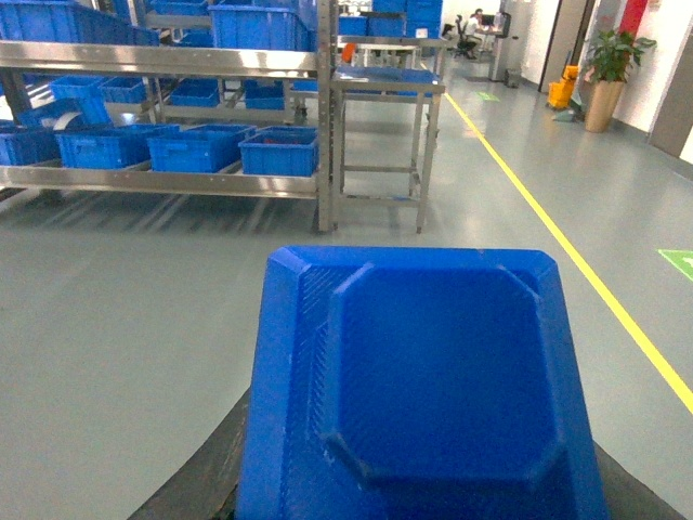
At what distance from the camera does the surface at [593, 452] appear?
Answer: about 0.07 m
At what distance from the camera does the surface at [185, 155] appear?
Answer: about 2.12 m
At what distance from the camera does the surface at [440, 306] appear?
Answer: about 0.06 m
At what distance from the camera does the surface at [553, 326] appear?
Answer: about 0.06 m
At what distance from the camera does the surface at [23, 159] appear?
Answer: about 2.12 m
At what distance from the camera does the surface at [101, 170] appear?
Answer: about 2.10 m
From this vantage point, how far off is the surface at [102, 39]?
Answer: about 1.96 m
